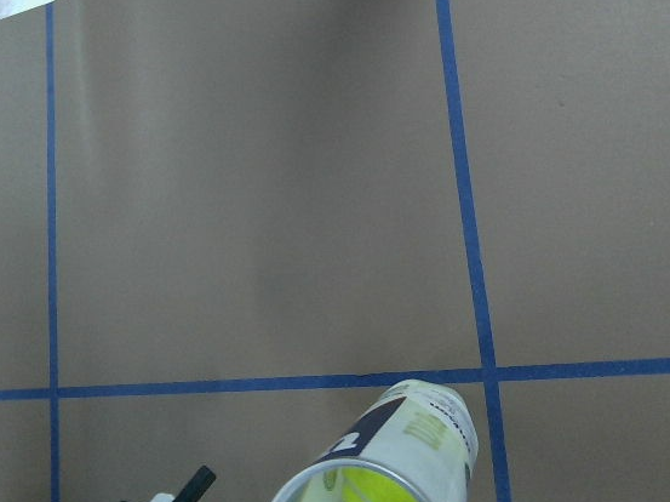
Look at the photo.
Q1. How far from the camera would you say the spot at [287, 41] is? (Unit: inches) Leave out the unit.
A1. 18.9

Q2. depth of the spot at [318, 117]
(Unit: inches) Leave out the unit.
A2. 18.3

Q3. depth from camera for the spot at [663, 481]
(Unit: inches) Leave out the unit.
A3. 14.3

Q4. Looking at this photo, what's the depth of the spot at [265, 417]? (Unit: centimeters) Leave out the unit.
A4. 45.5

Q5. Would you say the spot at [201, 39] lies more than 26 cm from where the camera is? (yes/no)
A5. yes

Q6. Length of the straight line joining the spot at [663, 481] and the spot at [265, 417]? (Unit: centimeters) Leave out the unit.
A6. 28.2

